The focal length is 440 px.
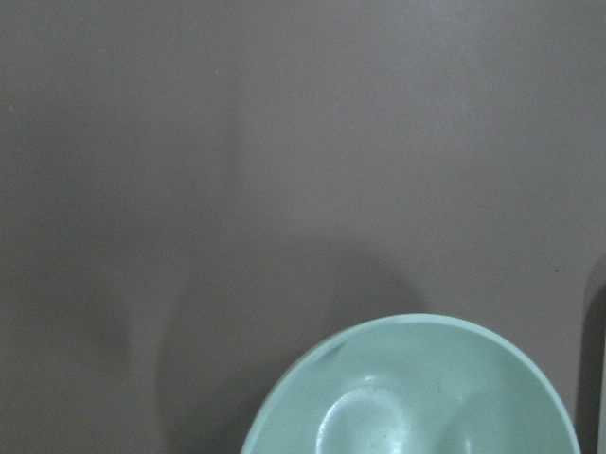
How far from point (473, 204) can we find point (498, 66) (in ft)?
0.26

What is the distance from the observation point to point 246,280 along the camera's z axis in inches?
8.07

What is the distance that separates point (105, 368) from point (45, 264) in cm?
5.2

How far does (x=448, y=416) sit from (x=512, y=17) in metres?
0.21

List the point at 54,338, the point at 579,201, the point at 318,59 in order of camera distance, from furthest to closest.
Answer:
1. the point at 579,201
2. the point at 318,59
3. the point at 54,338

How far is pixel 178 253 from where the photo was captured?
0.656 feet

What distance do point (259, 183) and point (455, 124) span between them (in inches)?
4.29

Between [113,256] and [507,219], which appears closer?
[113,256]

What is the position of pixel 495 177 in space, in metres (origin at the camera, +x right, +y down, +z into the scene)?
(0.102, -0.028, 0.235)

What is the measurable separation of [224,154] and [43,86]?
0.277ft

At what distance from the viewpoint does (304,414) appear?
19.6 centimetres

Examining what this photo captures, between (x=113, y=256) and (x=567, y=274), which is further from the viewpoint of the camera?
(x=567, y=274)

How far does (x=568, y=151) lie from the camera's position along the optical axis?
24.5 centimetres

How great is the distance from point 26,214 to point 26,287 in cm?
3.1

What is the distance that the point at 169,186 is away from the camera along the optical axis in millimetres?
202

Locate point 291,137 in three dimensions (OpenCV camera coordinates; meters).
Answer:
(-0.006, -0.045, 0.214)

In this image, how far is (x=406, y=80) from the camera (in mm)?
229

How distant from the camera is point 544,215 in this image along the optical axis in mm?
239

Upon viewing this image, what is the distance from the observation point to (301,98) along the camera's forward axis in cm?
21.7

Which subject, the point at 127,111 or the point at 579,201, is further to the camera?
the point at 579,201

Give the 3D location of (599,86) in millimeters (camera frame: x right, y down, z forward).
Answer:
(171, -83, 253)

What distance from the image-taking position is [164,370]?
0.20 m

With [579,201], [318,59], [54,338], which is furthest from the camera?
[579,201]
